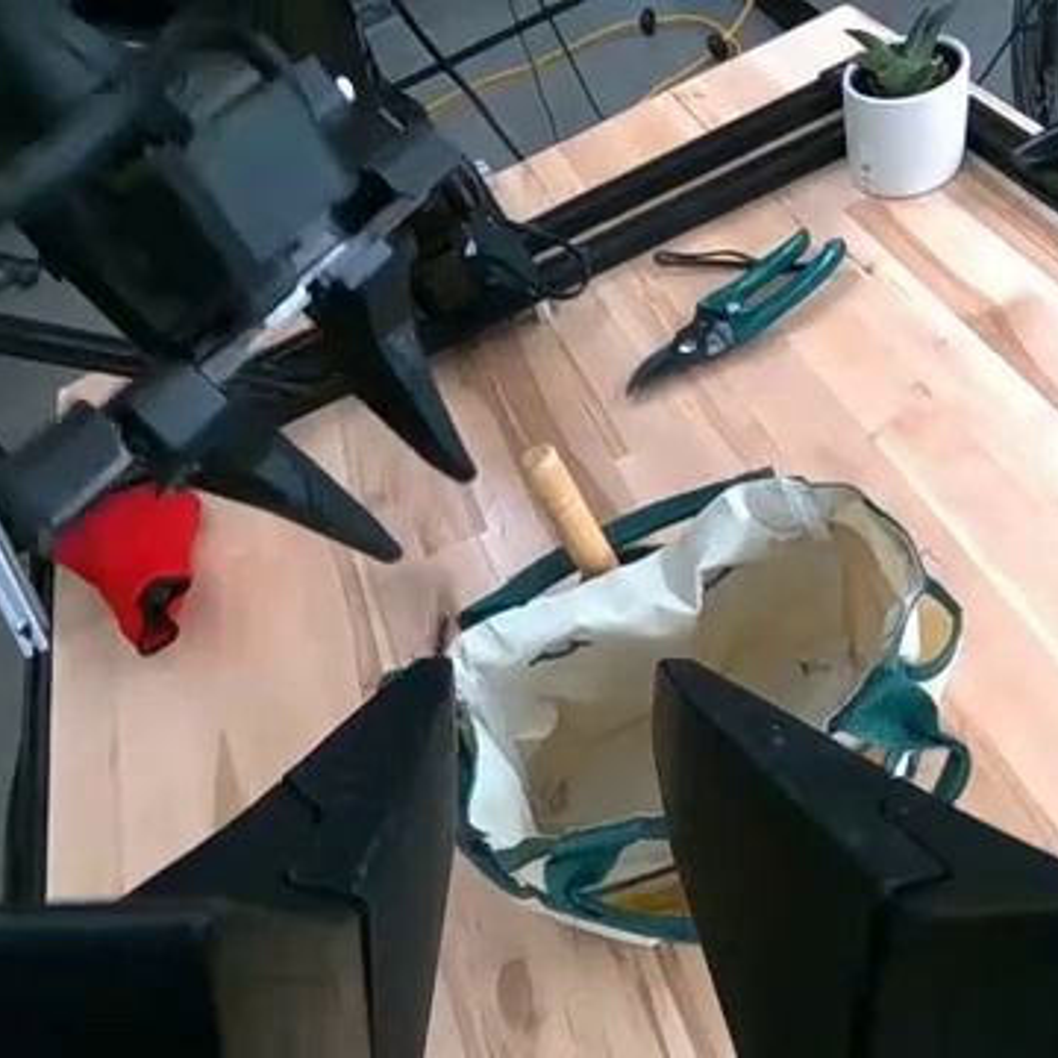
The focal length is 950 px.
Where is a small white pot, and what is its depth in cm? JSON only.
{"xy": [903, 130], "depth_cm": 60.8}
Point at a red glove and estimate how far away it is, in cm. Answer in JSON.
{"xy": [124, 548], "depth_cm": 62.3}
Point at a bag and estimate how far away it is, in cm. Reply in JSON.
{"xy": [792, 598], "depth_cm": 39.6}
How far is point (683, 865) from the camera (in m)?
0.10
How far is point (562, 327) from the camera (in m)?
0.69
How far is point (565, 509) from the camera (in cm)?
39.2
